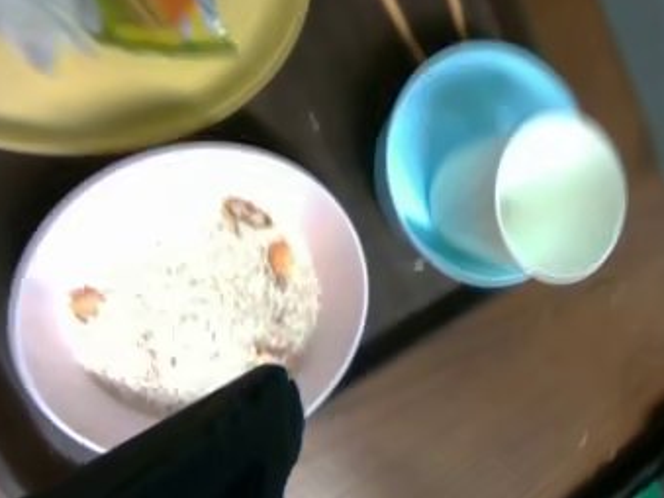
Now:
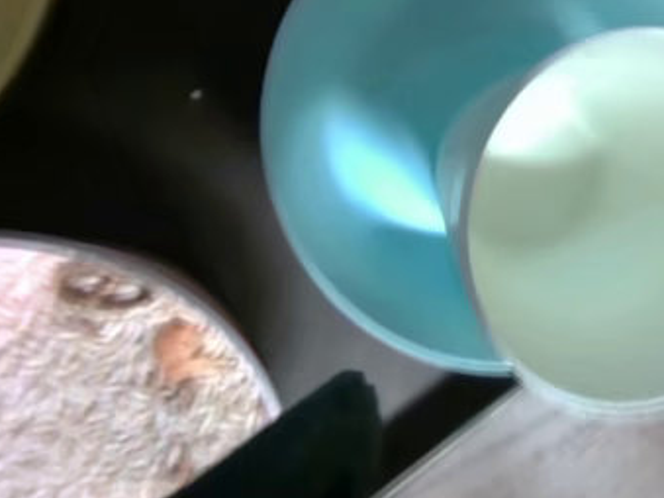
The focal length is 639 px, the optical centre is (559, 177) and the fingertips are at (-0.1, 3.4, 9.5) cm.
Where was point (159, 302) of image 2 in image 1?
[274, 229]
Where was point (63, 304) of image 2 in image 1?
[226, 220]
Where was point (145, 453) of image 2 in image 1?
[263, 308]
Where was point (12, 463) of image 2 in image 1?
[192, 301]
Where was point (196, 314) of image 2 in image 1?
[293, 241]
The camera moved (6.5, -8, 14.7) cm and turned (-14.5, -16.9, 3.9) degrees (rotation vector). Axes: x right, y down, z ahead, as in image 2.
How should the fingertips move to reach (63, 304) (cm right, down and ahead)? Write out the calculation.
Match in image 1: (226, 220)
Lens distortion: small
Corrected for the turn = (226, 220) rotated by (14.5, 16.9, -3.9) degrees = (435, 74)
Shift in x = 435 - 63 = 372 px
Pixels from centre = 435 - 559 = -124 px
Depth = (focal length * move right - pixels from centre * move ahead) / shift = (639 * 6.5 - (-124) * 14.7) / 372 = (4153.5 - (-1822.8)) / 372 = 5976.3 / 372 = 16.1 cm
Right of the camera: about -12.7 cm
Down from the camera: about 3.2 cm
From the fingertips = (right, down, depth) - fingertips = (-12.7, 3.2, 16.1) - (-0.1, 3.4, 9.5) = (-12.6, -0.2, 6.6) cm
Between the fingers? no
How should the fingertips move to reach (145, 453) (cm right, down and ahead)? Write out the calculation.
Match in image 1: (263, 308)
Lens distortion: small
Corrected for the turn = (263, 308) rotated by (14.5, 16.9, -3.9) degrees = (477, 151)
Shift in x = 477 - 145 = 332 px
Pixels from centre = 477 - 559 = -82 px
Depth = (focal length * move right - pixels from centre * move ahead) / shift = (639 * 6.5 - (-82) * 14.7) / 332 = (4153.5 - (-1205.4)) / 332 = 5358.9 / 332 = 16.1 cm
Right of the camera: about -10.6 cm
Down from the camera: about 7.1 cm
From the fingertips = (right, down, depth) - fingertips = (-10.6, 7.1, 16.1) - (-0.1, 3.4, 9.5) = (-10.5, 3.7, 6.6) cm
Between the fingers? no
